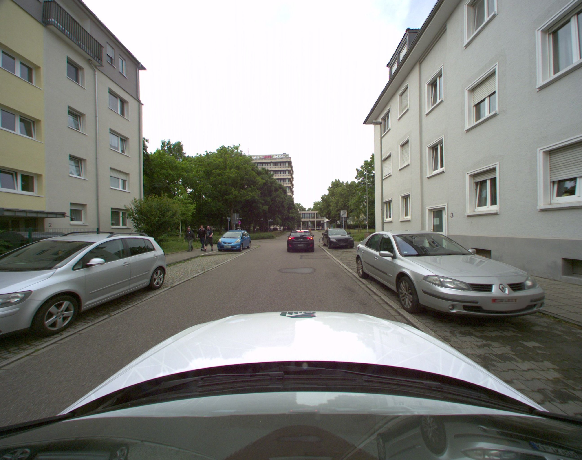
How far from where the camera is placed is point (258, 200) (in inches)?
1450

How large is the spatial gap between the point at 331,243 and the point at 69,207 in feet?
51.7

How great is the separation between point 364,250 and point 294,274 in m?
2.42

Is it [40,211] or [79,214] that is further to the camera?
[79,214]

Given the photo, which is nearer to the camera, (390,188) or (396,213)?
(396,213)

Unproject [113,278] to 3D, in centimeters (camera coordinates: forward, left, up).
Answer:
(463, 386, -104)

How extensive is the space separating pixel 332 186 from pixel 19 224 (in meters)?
55.7

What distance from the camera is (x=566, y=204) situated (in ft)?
16.6

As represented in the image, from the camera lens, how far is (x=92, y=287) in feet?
13.6

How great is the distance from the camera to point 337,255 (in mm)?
12032

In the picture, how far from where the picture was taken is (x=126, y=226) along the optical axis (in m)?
16.8

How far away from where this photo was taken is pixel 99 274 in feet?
14.2

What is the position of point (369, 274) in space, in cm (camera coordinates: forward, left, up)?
(602, -204, -124)

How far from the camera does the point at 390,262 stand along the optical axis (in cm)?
452

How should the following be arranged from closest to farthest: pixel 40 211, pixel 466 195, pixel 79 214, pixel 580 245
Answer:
pixel 580 245
pixel 466 195
pixel 40 211
pixel 79 214

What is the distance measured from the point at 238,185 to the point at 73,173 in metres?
21.4

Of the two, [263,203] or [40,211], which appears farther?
[263,203]

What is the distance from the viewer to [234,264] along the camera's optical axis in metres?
9.91

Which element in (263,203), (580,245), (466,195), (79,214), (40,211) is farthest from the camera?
(263,203)

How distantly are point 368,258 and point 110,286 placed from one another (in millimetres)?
6018

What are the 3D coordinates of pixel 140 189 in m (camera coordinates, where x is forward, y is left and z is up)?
(17.95, 12.75, 3.23)

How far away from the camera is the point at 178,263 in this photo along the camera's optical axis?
34.6 ft

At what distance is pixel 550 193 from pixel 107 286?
424 inches
